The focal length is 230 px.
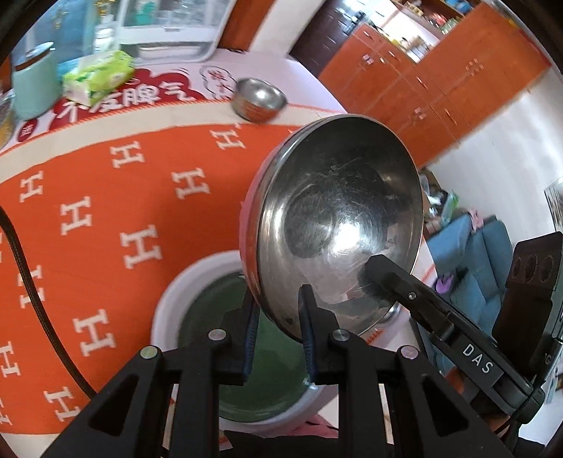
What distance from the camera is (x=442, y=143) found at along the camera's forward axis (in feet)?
4.348

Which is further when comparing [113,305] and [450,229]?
[450,229]

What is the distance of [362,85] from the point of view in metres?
1.667

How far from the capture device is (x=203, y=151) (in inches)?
12.98

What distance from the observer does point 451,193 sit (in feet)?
4.623

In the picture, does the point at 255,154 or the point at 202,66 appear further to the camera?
the point at 202,66

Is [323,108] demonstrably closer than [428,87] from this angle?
Yes

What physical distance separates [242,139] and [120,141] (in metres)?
0.212

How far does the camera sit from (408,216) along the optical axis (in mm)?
144

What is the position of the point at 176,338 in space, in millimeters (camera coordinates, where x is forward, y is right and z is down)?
(178, -99, 102)

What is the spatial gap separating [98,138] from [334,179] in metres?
0.359

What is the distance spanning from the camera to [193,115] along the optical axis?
35.1 cm

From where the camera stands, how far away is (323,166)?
0.129 meters

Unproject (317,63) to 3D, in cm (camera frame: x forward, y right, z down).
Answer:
(239.8, 48.9, -221.3)

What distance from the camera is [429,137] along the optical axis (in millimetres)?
1394

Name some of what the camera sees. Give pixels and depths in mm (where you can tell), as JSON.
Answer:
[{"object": "green tissue pack", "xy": [98, 76]}, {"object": "teal canister", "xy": [32, 86]}, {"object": "black cable", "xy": [24, 273]}, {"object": "small steel bowl", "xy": [257, 98]}, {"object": "wide steel bowl", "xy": [337, 221], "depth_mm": 151}, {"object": "clear-lidded white box", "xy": [168, 20]}]

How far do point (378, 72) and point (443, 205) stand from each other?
1258mm

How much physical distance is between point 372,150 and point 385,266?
0.247 feet
